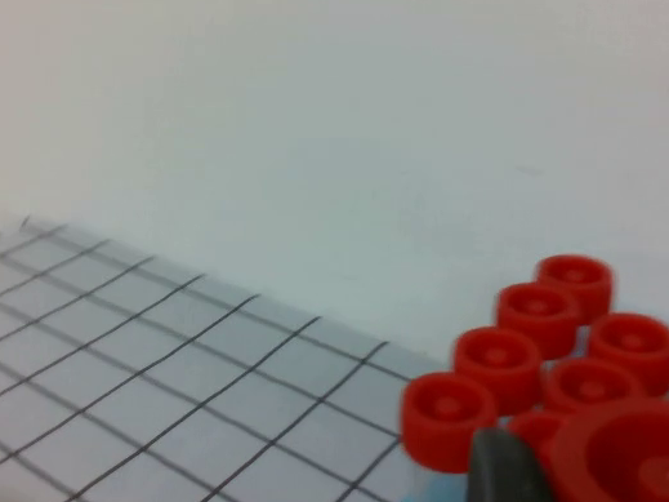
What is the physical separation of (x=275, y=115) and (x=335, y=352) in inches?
5.37

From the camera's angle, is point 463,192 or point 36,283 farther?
point 36,283

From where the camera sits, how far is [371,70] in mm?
365

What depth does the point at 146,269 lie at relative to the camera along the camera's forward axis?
525mm

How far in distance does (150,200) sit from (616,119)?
28.4cm

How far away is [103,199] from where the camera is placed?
0.512m

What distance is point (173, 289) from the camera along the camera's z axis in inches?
19.71

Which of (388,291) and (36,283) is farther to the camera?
(36,283)

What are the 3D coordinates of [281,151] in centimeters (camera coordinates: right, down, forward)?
(-2.8, -5.3, 41.4)

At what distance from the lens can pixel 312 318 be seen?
46.6 cm

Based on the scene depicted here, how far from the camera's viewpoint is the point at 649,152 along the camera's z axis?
31.9cm

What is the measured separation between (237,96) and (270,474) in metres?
0.194

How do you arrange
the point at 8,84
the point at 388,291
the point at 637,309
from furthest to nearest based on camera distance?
the point at 8,84
the point at 388,291
the point at 637,309

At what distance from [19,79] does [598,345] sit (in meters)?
0.404

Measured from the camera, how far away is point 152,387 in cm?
41.8

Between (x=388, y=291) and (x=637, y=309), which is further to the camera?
(x=388, y=291)

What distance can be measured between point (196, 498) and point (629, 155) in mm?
235

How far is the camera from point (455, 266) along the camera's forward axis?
39.0cm

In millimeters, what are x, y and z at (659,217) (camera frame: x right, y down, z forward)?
(132, -14, 328)

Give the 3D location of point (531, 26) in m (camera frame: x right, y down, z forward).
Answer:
(0.078, -0.090, 0.320)

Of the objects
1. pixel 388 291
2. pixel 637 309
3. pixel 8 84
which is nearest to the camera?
pixel 637 309

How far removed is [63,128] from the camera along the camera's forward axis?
19.66 inches

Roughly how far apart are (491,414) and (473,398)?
0.034ft
